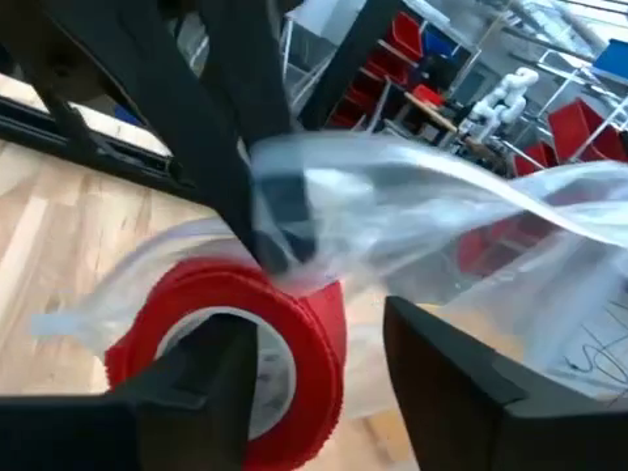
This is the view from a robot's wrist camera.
**I need to line up with the red bandage roll @ column 313, row 370. How far sideways? Report lengths in millimetres. A rough figure will do. Don't use digits.**
Five millimetres to the left

